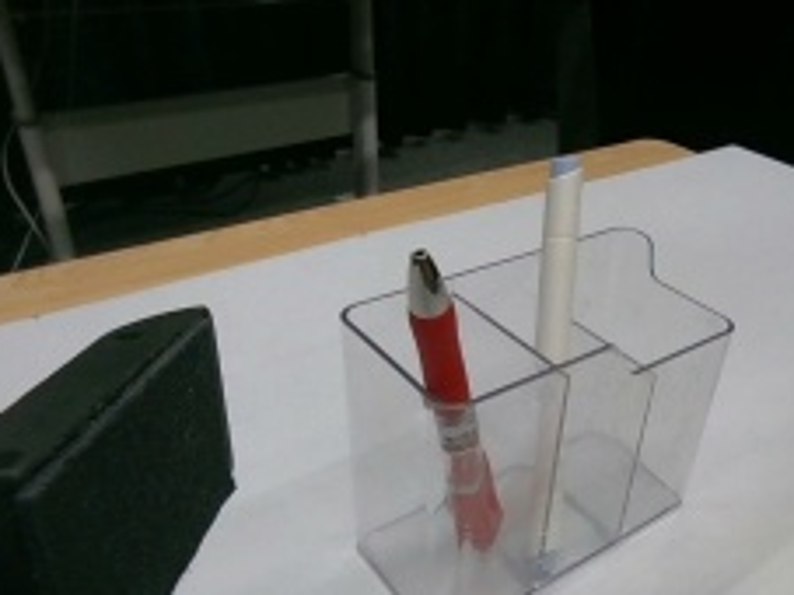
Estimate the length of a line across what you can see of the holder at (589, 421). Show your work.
True size ≈ 13.4 cm
Opposite edges: (355, 486), (714, 381)
Size in pixels = √((714 − 355)² + (486 − 381)²) = 374 px
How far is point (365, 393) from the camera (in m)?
0.236
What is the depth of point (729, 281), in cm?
49.6
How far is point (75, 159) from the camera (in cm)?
162.2
